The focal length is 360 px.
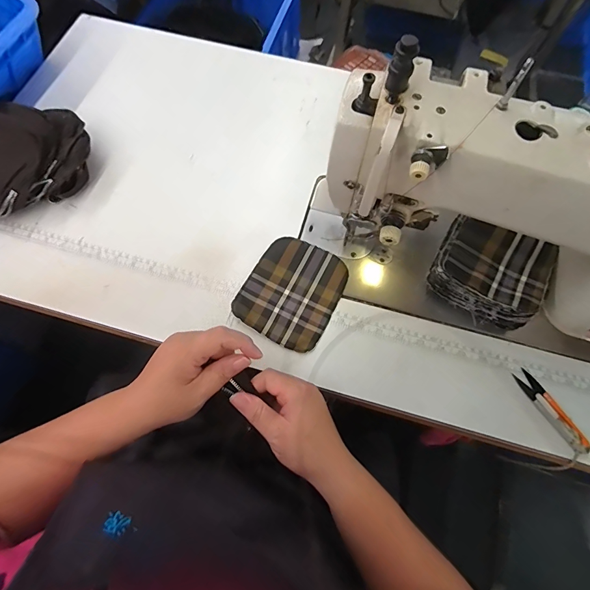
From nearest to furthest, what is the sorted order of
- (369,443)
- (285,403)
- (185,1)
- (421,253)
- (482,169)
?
(482,169), (285,403), (421,253), (369,443), (185,1)

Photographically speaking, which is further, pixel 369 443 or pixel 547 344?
pixel 369 443

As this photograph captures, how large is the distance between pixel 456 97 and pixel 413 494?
1.057 metres

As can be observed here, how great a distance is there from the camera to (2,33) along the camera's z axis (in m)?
0.511

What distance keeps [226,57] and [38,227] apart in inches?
16.40

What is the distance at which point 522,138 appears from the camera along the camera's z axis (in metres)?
0.285

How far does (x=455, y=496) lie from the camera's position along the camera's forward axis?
957mm

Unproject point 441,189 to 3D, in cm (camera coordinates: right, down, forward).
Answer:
(13.0, -9.3, 32.2)

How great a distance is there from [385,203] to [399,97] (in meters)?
0.094

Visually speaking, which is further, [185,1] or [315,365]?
[185,1]

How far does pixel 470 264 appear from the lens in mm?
450

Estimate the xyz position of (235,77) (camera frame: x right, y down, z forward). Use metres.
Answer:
(-0.099, -0.366, 0.608)

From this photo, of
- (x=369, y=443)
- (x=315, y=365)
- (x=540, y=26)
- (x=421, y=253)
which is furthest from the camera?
(x=540, y=26)

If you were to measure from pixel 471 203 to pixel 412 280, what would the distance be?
166mm

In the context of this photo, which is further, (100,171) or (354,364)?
(100,171)

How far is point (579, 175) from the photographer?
275mm

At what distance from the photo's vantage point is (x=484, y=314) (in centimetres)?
43.7

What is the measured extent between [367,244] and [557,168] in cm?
24.0

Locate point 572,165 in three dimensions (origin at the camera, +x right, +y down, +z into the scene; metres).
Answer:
(0.211, -0.098, 0.276)

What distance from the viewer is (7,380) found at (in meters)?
0.747

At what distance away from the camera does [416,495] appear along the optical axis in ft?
3.380

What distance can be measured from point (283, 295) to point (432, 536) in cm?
88.2

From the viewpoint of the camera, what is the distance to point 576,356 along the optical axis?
44.2cm
